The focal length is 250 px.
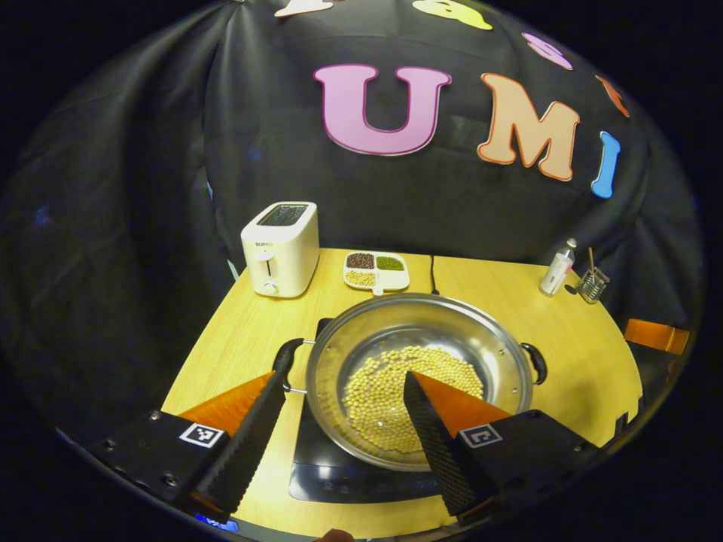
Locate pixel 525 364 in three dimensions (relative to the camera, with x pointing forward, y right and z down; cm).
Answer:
(24.0, 21.9, 13.7)

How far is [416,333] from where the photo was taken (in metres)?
0.34

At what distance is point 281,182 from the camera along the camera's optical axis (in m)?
0.56

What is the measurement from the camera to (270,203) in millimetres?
602

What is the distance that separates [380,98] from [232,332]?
642 millimetres

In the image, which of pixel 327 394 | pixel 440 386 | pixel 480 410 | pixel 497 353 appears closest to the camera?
pixel 480 410

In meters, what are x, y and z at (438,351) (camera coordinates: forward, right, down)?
(0.324, 0.116, 0.134)

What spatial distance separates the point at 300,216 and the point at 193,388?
443 mm

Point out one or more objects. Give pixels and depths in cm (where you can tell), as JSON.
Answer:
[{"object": "steel pot", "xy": [419, 315], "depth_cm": 33.5}, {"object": "round wooden table", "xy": [224, 354], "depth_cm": 34.1}, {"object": "black induction cooktop", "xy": [344, 476]}, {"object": "white toaster", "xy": [280, 248], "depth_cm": 42.8}]

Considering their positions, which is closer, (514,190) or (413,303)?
(413,303)

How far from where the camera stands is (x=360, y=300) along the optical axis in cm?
49.6

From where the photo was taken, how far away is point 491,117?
382 mm

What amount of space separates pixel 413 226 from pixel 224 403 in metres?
0.61

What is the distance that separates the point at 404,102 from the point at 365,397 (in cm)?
63.7

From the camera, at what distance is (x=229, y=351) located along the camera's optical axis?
0.35 meters

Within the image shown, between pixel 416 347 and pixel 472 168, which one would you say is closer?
pixel 416 347

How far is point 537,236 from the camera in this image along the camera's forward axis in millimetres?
584

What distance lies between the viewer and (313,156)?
0.52 meters
